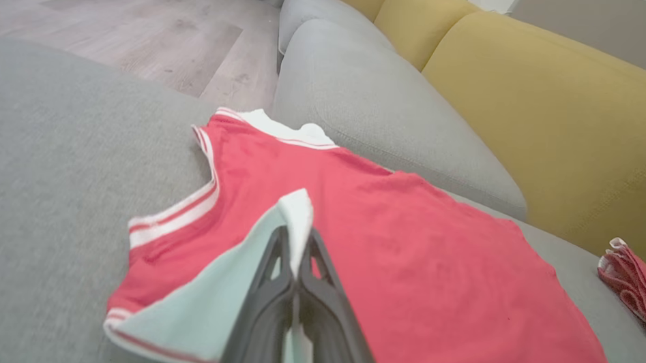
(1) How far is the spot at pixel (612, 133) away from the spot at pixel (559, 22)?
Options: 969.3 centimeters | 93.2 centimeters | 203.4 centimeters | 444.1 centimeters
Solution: 93.2 centimeters
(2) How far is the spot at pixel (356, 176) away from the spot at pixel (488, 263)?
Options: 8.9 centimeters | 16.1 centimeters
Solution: 16.1 centimeters
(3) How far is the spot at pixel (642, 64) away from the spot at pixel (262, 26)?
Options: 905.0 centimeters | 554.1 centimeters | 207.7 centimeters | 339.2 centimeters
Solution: 207.7 centimeters
